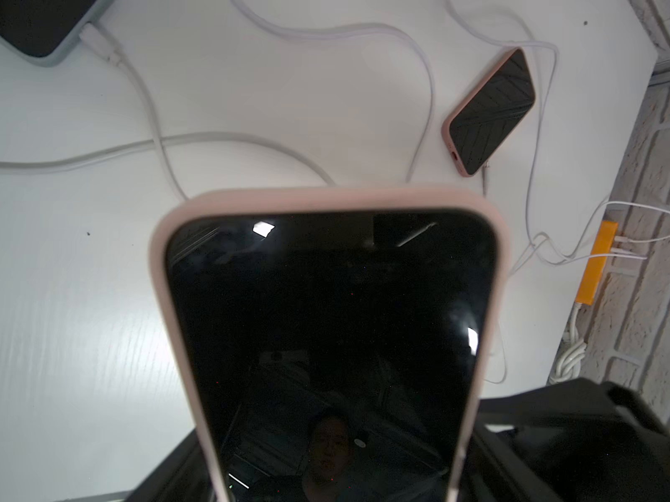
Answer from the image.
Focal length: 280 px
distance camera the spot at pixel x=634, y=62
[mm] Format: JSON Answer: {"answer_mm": 471}
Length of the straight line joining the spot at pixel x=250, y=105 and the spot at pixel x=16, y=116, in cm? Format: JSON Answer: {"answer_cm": 14.6}
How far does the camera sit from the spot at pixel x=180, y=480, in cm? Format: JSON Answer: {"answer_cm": 7.0}
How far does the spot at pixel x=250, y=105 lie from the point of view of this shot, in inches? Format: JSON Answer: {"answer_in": 9.4}
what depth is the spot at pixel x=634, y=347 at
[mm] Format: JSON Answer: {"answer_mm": 487}
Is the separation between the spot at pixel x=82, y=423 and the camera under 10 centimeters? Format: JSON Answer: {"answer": false}
